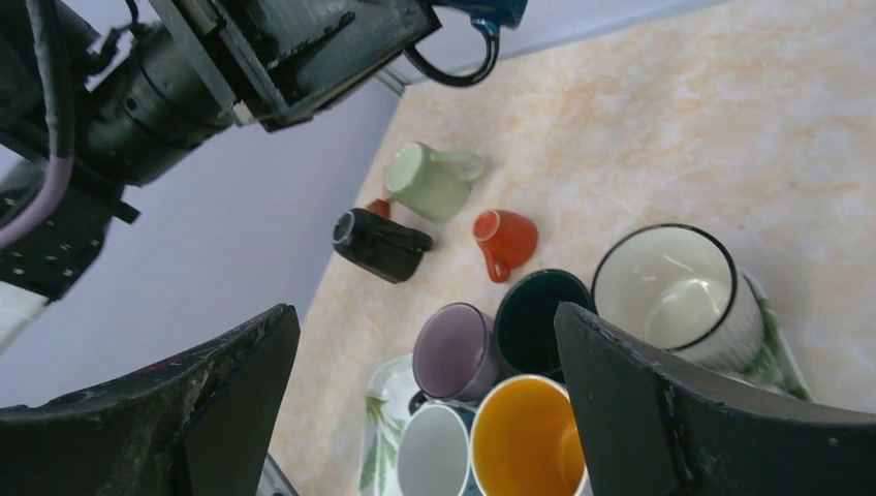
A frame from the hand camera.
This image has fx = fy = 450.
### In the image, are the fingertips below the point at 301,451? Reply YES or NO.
NO

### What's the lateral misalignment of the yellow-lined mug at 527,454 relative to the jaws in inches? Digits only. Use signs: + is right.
2.7

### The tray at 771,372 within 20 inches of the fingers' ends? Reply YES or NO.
YES

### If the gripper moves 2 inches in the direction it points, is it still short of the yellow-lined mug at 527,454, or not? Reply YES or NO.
NO

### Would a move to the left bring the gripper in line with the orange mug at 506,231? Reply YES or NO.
NO

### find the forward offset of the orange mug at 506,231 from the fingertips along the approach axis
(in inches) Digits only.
9.6

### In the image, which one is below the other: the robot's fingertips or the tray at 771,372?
the tray at 771,372

